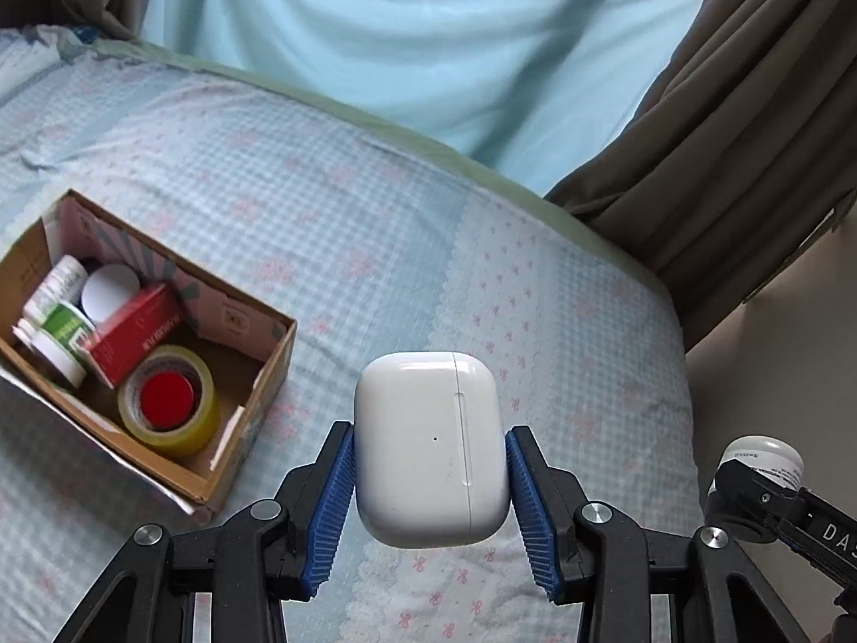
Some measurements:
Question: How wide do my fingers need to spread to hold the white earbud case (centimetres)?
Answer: 4.0

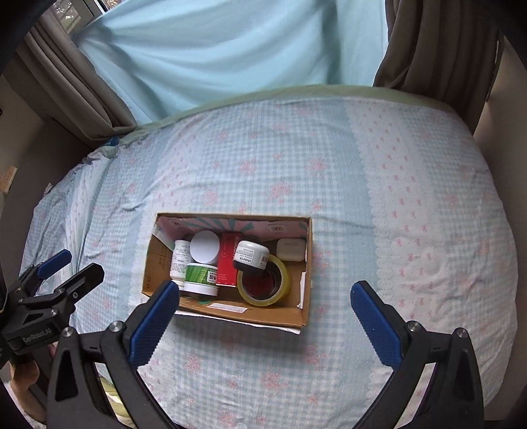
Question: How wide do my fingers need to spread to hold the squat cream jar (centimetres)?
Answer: 5.4

